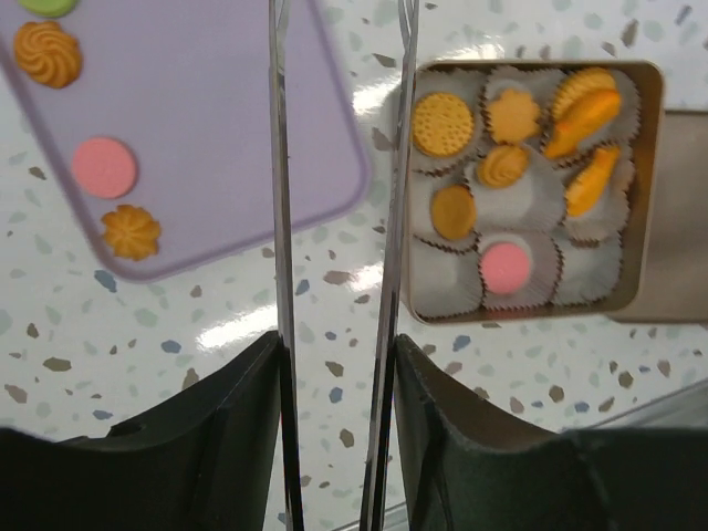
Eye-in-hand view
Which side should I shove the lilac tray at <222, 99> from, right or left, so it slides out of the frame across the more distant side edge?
left

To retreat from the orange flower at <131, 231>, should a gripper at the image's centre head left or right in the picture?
right

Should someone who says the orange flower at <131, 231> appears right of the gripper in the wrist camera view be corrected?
yes

